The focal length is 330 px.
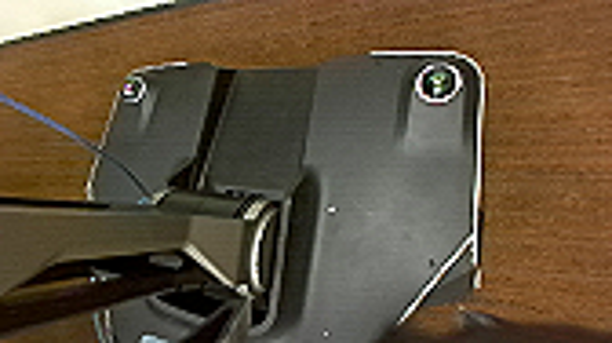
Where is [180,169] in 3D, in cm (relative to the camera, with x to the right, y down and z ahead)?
(-20.5, -0.2, 54.1)

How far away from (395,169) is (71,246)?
353 millimetres

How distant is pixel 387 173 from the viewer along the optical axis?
0.436 m

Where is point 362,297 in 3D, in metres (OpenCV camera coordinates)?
(0.071, 0.157, 0.406)

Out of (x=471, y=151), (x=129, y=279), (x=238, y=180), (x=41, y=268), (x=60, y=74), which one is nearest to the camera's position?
(x=41, y=268)

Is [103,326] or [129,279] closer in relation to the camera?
[129,279]

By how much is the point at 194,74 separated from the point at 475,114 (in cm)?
46.4

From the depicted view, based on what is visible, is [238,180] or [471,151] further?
[238,180]

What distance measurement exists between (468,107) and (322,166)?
8.01 inches

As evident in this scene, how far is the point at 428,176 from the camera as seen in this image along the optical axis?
420 mm

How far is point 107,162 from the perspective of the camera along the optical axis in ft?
2.006

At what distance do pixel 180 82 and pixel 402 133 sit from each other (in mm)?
411

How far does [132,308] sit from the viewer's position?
526mm

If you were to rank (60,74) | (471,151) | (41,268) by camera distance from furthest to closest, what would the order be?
(60,74) > (471,151) > (41,268)

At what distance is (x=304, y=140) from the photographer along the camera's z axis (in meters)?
0.519

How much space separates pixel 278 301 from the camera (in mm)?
419

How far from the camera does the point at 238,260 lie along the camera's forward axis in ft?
1.213

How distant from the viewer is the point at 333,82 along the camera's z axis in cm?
49.6

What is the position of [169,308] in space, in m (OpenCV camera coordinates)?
(-0.189, 0.192, 0.458)

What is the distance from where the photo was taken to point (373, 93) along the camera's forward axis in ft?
1.541

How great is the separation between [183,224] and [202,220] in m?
0.020

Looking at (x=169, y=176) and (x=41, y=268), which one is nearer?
(x=41, y=268)

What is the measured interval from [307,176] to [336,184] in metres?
0.043
